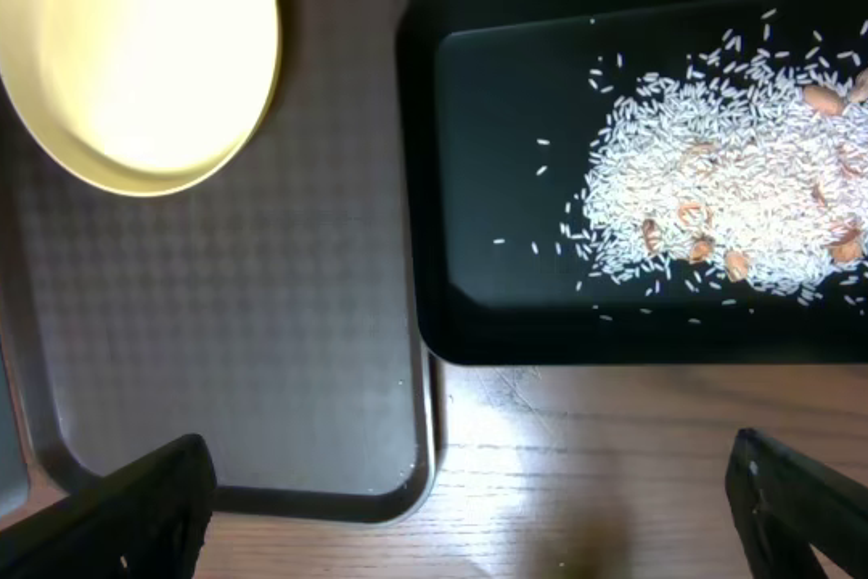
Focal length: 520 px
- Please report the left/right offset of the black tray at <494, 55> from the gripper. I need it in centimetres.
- right 1.7 centimetres
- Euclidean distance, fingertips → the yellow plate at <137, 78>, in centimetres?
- 33.6 centimetres
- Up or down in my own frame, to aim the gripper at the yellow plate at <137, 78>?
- up
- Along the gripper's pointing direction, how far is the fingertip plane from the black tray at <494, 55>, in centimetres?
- 23.5 centimetres
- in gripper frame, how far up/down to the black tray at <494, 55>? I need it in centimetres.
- up 6.8 centimetres
